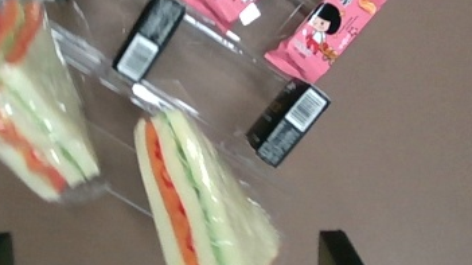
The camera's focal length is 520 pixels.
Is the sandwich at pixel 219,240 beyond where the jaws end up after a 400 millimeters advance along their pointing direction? No.
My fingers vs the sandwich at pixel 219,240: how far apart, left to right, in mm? 19 to the right
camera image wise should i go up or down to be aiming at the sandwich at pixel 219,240 down
